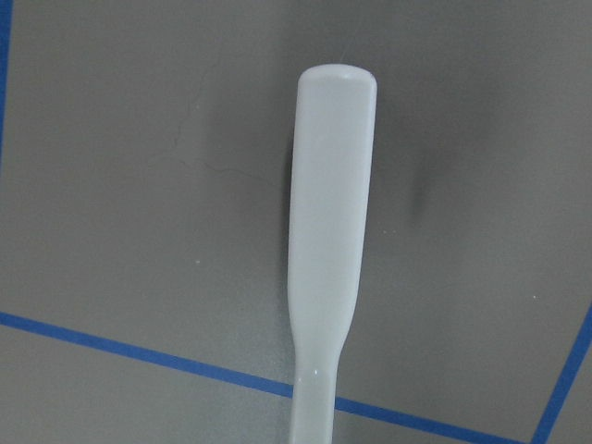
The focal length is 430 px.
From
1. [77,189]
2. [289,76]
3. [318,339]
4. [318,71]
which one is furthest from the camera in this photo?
[77,189]

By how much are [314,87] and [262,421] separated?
23.7 centimetres

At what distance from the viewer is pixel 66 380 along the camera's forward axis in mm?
317

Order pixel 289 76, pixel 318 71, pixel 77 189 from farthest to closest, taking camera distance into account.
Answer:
pixel 77 189
pixel 289 76
pixel 318 71

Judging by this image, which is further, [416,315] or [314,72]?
[416,315]

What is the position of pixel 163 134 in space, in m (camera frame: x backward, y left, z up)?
(-0.268, 0.084, 0.054)

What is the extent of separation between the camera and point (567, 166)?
0.253 m

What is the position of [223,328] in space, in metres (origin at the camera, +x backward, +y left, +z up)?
(-0.297, 0.051, -0.075)

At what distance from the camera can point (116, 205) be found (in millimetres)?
282

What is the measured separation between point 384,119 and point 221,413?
9.25 inches

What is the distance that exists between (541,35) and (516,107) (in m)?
0.040

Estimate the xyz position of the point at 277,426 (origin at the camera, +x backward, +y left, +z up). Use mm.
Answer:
(-311, 14, -150)

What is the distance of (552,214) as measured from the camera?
26.0cm

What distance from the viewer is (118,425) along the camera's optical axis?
1.055 ft

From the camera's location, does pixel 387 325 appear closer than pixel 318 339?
No

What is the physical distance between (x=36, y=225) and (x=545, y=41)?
0.336 m

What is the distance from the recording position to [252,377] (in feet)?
0.994

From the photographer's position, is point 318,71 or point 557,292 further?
point 557,292

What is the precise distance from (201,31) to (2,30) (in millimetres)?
125

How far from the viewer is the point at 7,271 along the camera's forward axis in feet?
0.984

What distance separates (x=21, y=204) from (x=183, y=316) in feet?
0.433

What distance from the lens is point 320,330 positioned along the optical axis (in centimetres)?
23.1

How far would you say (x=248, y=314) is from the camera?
293 millimetres
